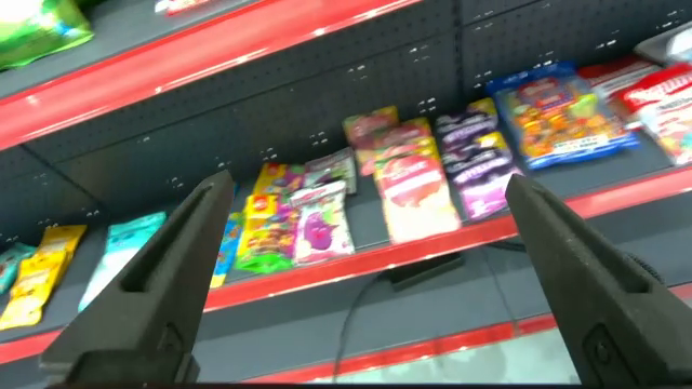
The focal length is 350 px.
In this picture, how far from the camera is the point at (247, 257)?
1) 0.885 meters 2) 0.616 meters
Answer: 2) 0.616 meters
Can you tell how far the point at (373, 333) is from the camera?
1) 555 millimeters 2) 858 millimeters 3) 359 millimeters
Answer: 2) 858 millimeters
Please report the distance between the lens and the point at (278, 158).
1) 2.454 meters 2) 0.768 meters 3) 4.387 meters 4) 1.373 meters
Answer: 2) 0.768 meters
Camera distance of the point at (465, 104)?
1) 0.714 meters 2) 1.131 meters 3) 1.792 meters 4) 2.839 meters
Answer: 1) 0.714 meters
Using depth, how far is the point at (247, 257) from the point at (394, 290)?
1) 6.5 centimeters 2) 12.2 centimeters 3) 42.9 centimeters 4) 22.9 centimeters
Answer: 3) 42.9 centimeters
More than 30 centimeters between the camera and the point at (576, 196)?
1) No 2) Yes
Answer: 2) Yes
